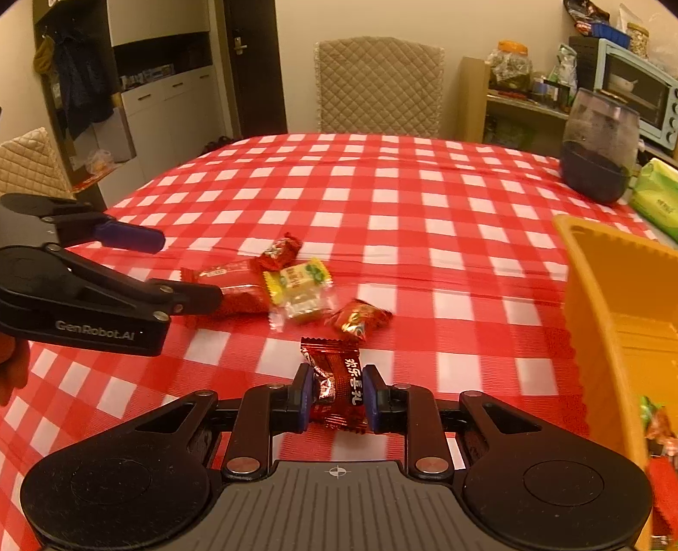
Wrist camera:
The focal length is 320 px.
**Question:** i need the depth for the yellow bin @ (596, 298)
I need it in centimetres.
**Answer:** It's roughly 13.1 cm from the lens.

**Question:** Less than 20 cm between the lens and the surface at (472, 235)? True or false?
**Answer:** False.

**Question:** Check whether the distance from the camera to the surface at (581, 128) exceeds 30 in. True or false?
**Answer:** False.

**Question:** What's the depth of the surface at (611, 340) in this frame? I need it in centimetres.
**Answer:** Close to 11.1 cm.

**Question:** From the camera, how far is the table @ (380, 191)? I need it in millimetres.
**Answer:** Roughly 356 mm from the viewpoint.

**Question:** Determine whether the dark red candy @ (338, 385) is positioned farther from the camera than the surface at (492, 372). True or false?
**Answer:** False.

